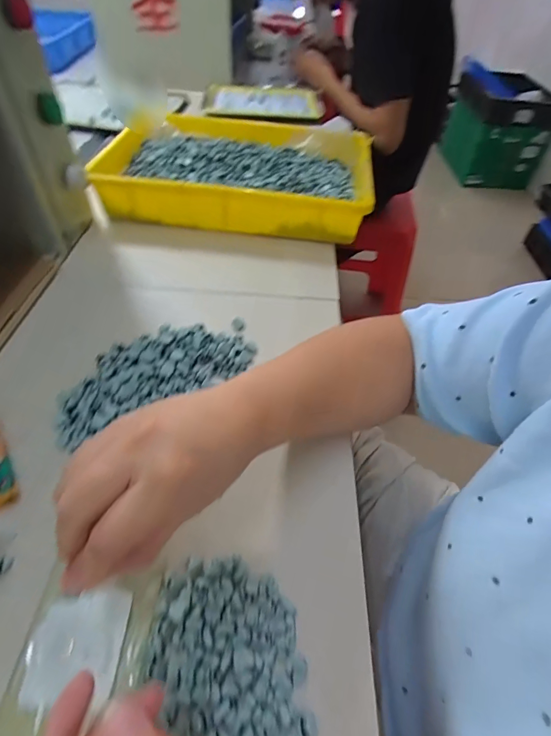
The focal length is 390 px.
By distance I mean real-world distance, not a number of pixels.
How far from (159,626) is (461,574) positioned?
7.56 inches

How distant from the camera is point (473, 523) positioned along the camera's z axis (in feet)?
0.867

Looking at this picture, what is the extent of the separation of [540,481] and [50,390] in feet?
1.668

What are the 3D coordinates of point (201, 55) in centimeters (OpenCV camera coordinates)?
(-17.4, -73.5, 92.2)

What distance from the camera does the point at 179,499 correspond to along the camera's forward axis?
18.0cm

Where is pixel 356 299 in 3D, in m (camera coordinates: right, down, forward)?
(0.344, -0.288, 1.660)

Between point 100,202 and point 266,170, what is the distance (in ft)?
0.844

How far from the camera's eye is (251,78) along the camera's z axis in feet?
4.030

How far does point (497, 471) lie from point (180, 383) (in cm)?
25.4

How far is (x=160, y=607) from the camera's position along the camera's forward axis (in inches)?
9.38

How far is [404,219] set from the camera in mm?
1192

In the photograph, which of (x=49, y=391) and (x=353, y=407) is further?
(x=49, y=391)

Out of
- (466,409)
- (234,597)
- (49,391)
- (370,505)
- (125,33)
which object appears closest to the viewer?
(234,597)

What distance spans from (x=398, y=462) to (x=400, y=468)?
0.034 ft

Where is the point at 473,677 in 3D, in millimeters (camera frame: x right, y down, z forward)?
(116, 181, 230)

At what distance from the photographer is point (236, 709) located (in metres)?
0.207

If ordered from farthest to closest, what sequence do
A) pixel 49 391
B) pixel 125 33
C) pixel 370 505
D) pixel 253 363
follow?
pixel 125 33
pixel 49 391
pixel 370 505
pixel 253 363

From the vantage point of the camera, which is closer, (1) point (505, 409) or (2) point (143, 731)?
(2) point (143, 731)

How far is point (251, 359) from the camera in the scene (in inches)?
15.13

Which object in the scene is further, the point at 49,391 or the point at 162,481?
the point at 49,391

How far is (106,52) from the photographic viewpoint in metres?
0.989

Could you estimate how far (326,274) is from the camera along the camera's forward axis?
47.3 cm

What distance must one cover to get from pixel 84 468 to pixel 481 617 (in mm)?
241
